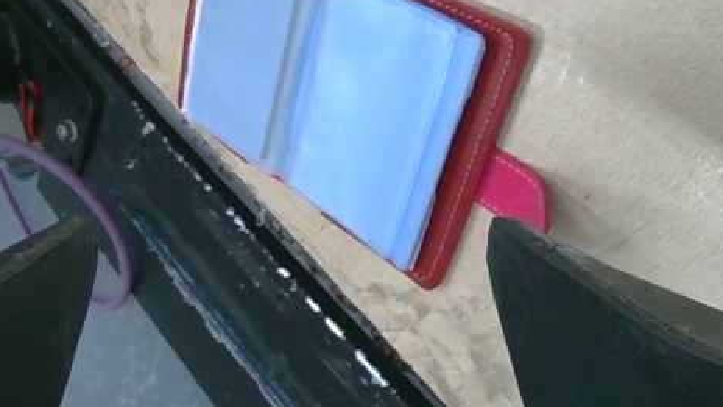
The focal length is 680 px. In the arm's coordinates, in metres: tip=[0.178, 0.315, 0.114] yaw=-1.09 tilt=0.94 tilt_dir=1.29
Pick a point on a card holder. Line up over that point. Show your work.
Card holder: pixel (331, 69)
Spot straight below the gripper: (511, 148)
Error right in the picture ≈ -0.066 m
Error up in the picture ≈ 0.020 m
Picture right, in the arm's axes = (cos(yaw), sin(yaw)) = (cos(-1.09), sin(-1.09)) = (0.462, -0.887)
Picture up, in the arm's axes = (-sin(yaw), cos(yaw)) = (0.887, 0.462)
Move = error right × picture right + error up × picture up = -0.066 × (0.462, -0.887) + 0.020 × (0.887, 0.462) = (-0.013, 0.068) m
Target = tip + move = (0.178, 0.315) + (-0.013, 0.068) = (0.165, 0.383) m
Length of the move = √((-0.013)² + 0.068²) = 0.069 m
Already lined up (within 0.02 m)? 0.069 ≥ 0.02, so no
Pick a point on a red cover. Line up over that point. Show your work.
Red cover: pixel (505, 38)
Spot straight below the gripper: (511, 148)
Error right in the picture ≈ -0.001 m
Error up in the picture ≈ 0.035 m
Picture right, in the arm's axes = (cos(yaw), sin(yaw)) = (cos(-1.09), sin(-1.09)) = (0.462, -0.887)
Picture up, in the arm's axes = (-sin(yaw), cos(yaw)) = (0.887, 0.462)
Move = error right × picture right + error up × picture up = -0.001 × (0.462, -0.887) + 0.035 × (0.887, 0.462) = (0.031, 0.017) m
Target = tip + move = (0.178, 0.315) + (0.031, 0.017) = (0.209, 0.332) m
Length of the move = √(0.031² + 0.017²) = 0.035 m
Already lined up (within 0.02 m)? 0.035 ≥ 0.02, so no
